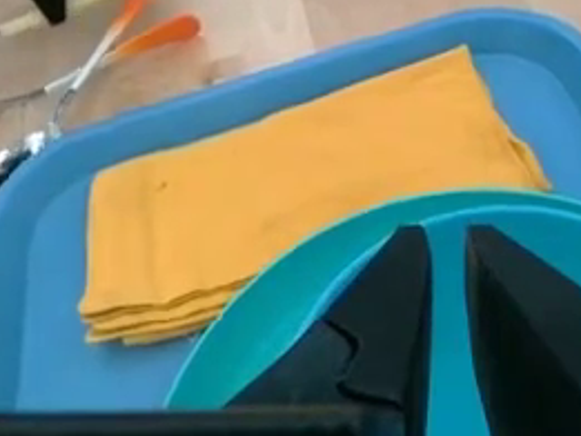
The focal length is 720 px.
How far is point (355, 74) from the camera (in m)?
0.434
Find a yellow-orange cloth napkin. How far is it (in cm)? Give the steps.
Position in the image: (210, 203)
Edge pixels: (88, 273), (498, 116)
Size in the image = sqrt((498 - 88)^2 + (273 - 116)^2) = 439 px
Real size: about 22.9 cm
Distance from the camera = focal length * real size / size in the image = 720 * 22.9 / 439 = 37.6 cm
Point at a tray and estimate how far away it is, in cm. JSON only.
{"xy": [25, 363], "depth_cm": 34.5}
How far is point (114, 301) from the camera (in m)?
0.350
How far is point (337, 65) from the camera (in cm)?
43.0
